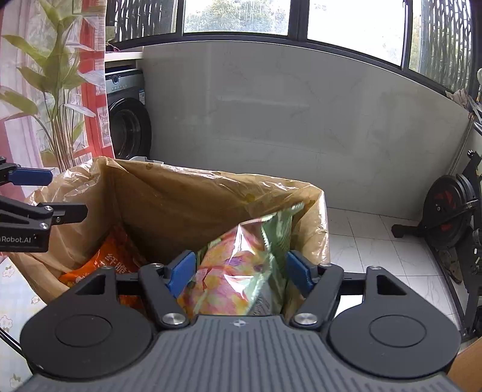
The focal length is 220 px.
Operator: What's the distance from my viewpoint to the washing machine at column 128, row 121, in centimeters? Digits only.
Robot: 111.1
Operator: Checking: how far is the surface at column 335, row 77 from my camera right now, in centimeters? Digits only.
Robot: 102.7
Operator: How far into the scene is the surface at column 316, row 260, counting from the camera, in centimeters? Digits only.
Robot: 13.2
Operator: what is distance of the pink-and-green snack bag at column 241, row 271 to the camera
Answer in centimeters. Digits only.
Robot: 11.6
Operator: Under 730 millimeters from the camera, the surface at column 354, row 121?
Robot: no
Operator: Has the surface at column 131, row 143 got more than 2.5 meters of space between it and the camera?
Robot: no
